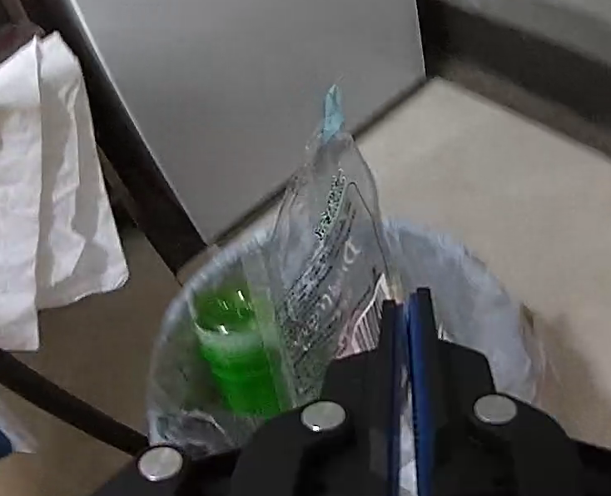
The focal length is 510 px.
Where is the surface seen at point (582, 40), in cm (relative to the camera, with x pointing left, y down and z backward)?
(-41.8, -31.6, -65.7)

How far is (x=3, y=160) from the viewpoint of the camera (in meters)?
0.15

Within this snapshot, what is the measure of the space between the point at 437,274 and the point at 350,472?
0.33 meters

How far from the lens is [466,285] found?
0.35 meters

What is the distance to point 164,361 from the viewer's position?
14.59 inches

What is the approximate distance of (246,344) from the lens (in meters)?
0.37

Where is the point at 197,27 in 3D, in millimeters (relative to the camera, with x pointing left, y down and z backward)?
(138, -260, -571)

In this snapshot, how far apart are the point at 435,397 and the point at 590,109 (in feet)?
2.69

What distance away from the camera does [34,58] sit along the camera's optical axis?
0.510ft

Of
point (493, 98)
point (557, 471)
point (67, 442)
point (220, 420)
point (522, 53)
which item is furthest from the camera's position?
point (493, 98)

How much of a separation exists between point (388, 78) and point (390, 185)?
0.642 feet

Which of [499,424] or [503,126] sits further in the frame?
[503,126]

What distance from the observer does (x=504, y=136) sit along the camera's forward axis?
784mm

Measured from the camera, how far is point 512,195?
0.71 m

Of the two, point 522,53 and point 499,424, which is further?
point 522,53

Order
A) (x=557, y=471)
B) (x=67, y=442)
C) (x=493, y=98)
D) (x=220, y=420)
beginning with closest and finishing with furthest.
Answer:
(x=557, y=471), (x=220, y=420), (x=67, y=442), (x=493, y=98)

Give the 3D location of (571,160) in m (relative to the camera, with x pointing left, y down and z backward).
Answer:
(-0.413, -0.133, -0.716)

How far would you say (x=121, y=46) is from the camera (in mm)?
525

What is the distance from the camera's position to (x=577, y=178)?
692 mm

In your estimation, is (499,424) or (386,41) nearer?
(499,424)

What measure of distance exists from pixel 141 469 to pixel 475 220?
0.69m

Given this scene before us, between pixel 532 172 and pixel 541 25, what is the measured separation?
24.5 cm

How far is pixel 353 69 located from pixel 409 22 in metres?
0.14
